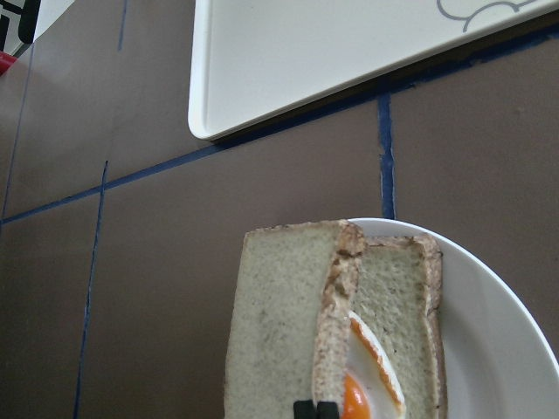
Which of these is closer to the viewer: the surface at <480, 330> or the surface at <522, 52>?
surface at <480, 330>
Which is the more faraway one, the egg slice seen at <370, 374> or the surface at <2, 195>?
surface at <2, 195>
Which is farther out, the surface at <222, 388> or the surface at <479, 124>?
surface at <222, 388>
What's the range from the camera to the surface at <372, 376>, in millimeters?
212
